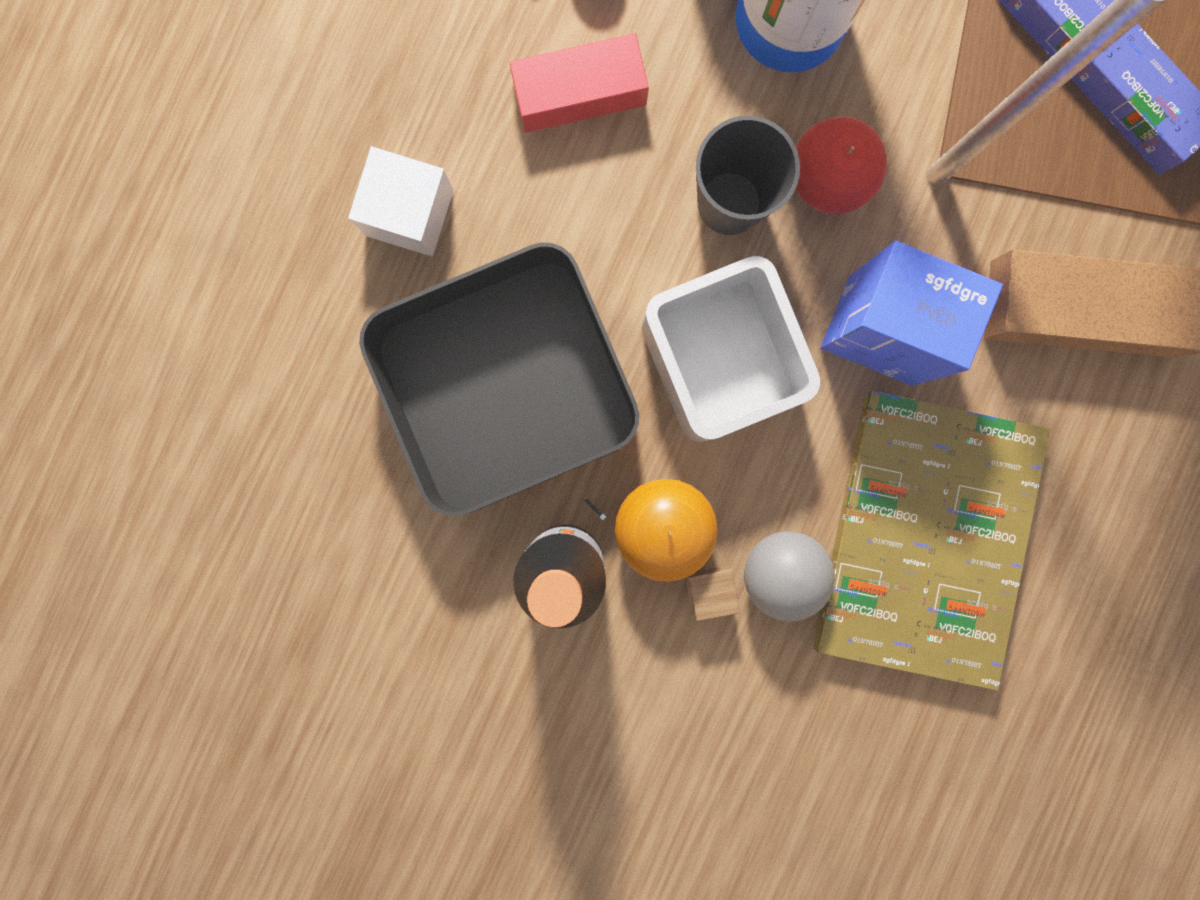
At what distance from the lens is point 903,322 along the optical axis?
67.8 cm

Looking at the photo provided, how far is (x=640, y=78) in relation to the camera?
2.516 ft

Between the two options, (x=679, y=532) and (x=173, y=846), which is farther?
(x=173, y=846)

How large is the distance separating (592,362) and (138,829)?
0.50m

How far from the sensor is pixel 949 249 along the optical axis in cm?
80.4

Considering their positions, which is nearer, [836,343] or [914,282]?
[914,282]

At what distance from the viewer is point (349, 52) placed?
80.3cm

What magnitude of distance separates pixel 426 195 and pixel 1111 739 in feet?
2.20

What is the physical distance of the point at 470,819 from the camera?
31.14 inches

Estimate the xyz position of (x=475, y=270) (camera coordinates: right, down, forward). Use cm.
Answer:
(-9.0, -12.9, 73.5)

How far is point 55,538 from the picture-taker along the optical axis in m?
0.79

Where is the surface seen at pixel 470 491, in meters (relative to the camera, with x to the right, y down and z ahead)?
(-0.101, 0.032, 0.793)

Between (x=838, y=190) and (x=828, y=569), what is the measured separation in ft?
0.91

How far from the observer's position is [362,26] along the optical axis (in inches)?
31.65

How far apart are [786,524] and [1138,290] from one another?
0.31 meters

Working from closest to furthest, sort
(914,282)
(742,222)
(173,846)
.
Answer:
(914,282), (742,222), (173,846)

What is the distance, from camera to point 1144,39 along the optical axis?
2.518ft

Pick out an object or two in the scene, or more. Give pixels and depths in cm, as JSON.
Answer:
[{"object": "bin", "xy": [499, 379], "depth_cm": 79.6}, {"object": "box", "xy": [911, 315], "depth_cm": 67.8}]
